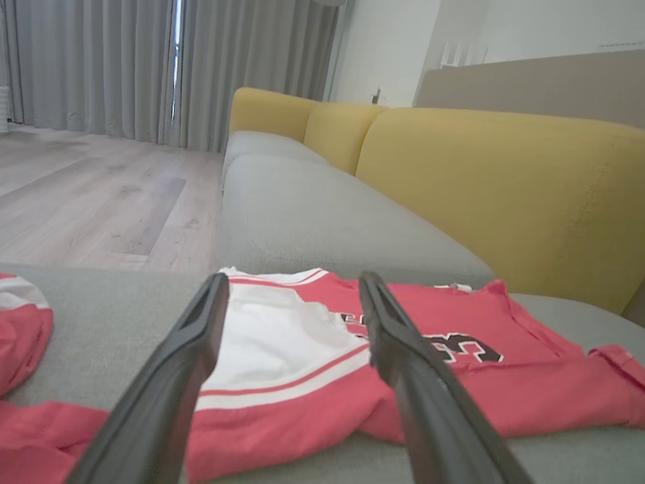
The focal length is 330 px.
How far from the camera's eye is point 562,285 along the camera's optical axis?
707 mm

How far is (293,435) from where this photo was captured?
18.1 cm

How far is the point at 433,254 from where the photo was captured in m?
0.69

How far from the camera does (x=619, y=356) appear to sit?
0.33 metres

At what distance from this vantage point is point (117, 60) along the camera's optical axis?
2.87 meters

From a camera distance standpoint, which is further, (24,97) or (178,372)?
(24,97)

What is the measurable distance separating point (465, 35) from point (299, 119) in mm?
1272

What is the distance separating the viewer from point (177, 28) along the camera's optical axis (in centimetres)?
291.7

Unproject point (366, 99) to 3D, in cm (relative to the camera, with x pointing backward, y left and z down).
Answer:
(-242.5, -30.9, -101.6)

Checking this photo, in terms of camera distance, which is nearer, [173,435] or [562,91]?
[173,435]

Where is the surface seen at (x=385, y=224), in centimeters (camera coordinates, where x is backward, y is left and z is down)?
(-76.6, -14.2, -4.0)

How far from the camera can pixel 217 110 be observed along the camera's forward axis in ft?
10.67

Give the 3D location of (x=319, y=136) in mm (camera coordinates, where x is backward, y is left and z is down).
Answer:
(-2266, 25, -712)

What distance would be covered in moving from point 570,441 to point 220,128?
3565 millimetres

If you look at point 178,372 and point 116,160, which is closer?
point 178,372

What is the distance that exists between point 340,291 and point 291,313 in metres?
0.13

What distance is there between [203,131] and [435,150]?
2.82m

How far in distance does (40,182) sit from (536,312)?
2081mm

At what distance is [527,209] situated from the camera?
74.9 cm

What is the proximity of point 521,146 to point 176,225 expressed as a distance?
1.27 m

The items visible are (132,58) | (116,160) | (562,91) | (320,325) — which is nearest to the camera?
(320,325)

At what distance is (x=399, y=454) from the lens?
0.20 meters

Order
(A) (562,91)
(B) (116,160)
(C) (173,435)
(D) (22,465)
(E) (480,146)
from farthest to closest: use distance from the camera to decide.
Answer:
1. (B) (116,160)
2. (A) (562,91)
3. (E) (480,146)
4. (D) (22,465)
5. (C) (173,435)
